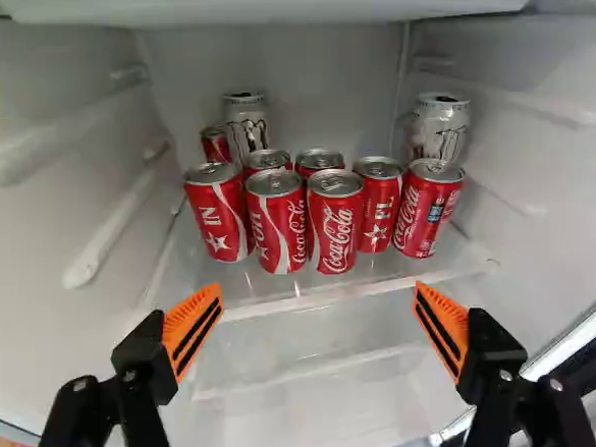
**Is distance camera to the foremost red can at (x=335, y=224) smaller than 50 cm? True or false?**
True

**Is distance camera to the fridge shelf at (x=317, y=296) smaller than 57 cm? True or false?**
True

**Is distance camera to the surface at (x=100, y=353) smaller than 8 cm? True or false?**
False

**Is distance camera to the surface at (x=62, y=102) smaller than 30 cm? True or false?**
True

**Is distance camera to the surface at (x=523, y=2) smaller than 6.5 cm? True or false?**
False

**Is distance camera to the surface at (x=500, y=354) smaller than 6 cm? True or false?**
False

